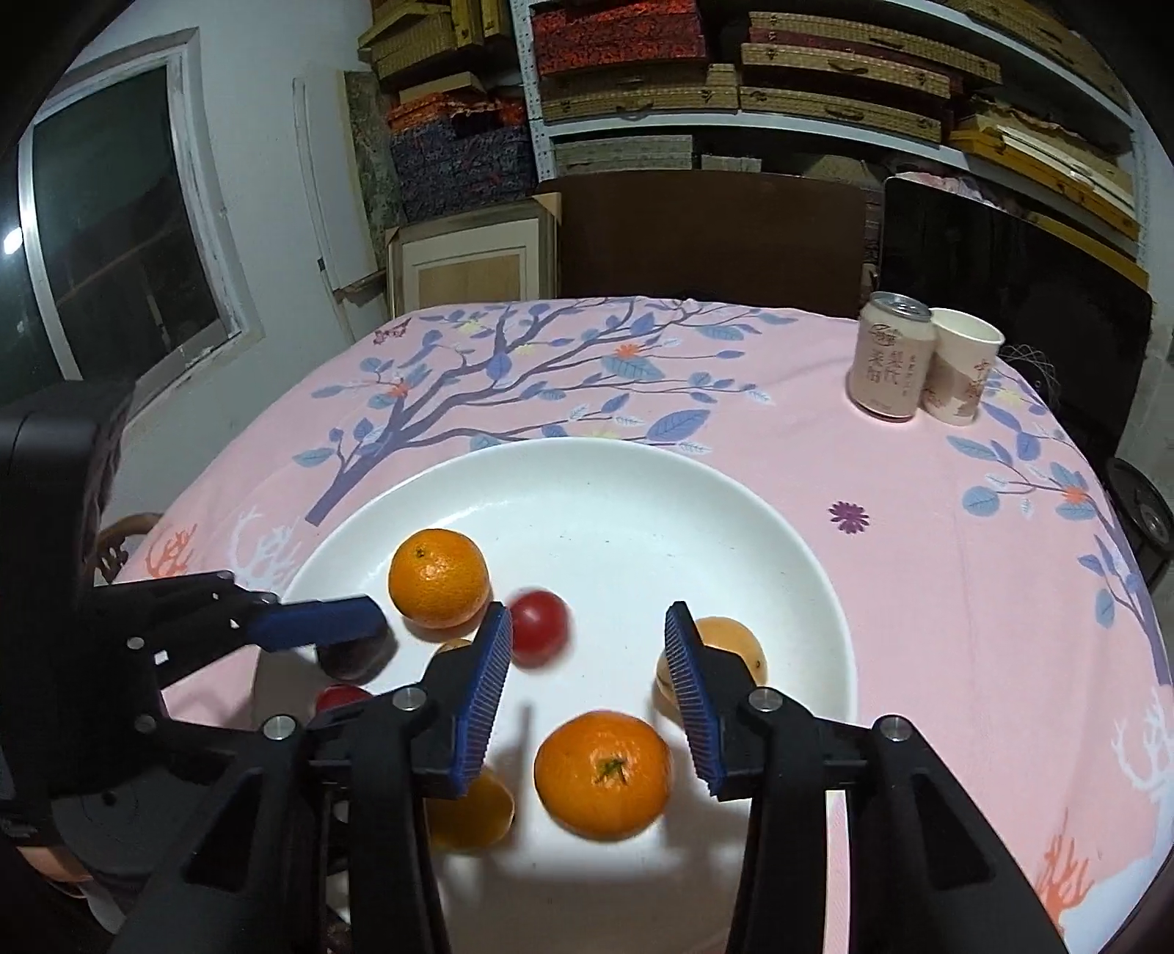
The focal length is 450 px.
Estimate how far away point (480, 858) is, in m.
0.125
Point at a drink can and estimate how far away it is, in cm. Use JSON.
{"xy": [891, 357], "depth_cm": 26.7}
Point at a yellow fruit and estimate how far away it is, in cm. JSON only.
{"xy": [739, 638], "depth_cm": 14.7}
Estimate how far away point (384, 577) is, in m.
0.223
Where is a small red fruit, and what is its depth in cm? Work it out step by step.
Pixel: (539, 628)
Opposite edges: (536, 588), (544, 666)
Apparent size = sqrt((544 - 536)**2 + (666 - 588)**2) = 78 px
Physical size ~ 3.3 cm
Depth = focal length * physical size / apparent size = 450 * 3.3 / 78 = 19.0 cm
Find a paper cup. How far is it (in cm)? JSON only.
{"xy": [960, 368], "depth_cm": 25.2}
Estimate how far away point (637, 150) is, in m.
0.950
